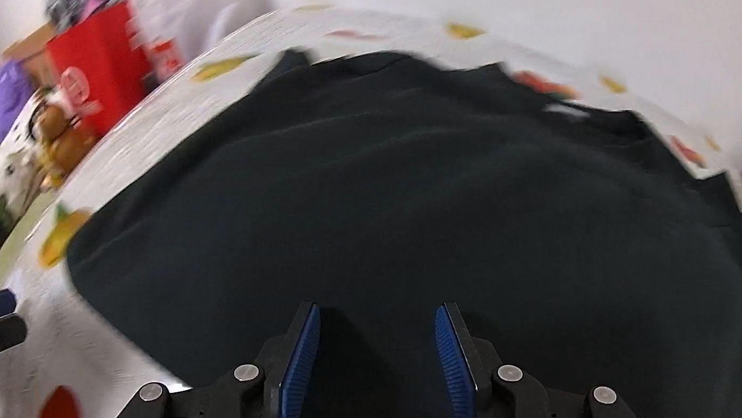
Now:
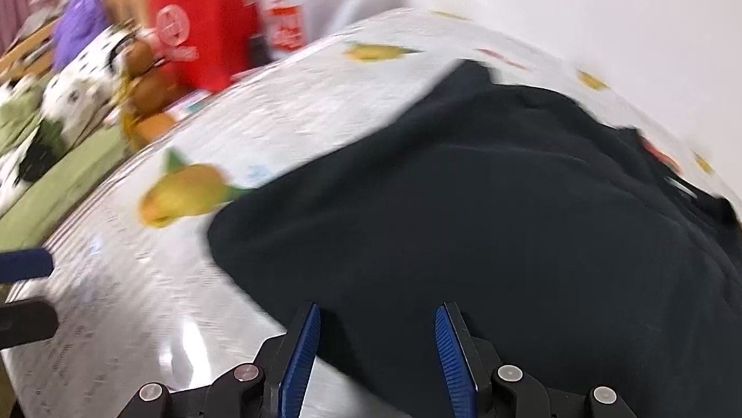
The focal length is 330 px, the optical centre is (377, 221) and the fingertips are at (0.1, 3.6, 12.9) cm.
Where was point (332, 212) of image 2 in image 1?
[138, 229]
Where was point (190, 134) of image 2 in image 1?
[72, 185]
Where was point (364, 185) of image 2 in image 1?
[163, 200]
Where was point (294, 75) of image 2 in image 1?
[149, 112]
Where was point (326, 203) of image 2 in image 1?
[136, 219]
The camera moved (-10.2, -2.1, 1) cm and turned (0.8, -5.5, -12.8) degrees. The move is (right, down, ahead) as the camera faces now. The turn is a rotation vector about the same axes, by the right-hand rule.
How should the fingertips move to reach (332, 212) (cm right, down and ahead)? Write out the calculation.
In image 1: (138, 229)
Lens distortion: too large to triangulate
Depth by eye ≈ 16.8 cm
Right of the camera = (x − centre x) × depth / focal length = (332 − 377) × 16.8 / 330 = -2.3 cm
Down from the camera = (y − centre y) × depth / focal length = (212 − 221) × 16.8 / 330 = -0.5 cm
Offset = (right, down, depth) − fingertips = (-2.3, -0.5, 16.8) − (0.1, 3.6, 12.9) = (-2.4, -4.1, 3.9) cm
Would the fingertips close on that exact spot? no
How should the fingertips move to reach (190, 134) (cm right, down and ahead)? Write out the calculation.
In image 1: (72, 185)
Lens distortion: too large to triangulate
Depth by eye ≈ 22.0 cm
Right of the camera ≈ -14.5 cm
Down from the camera ≈ -6.8 cm
Offset = (right, down, depth) − fingertips = (-14.5, -6.8, 22.0) − (0.1, 3.6, 12.9) = (-14.6, -10.4, 9.1) cm
Would the fingertips close on that exact spot? no
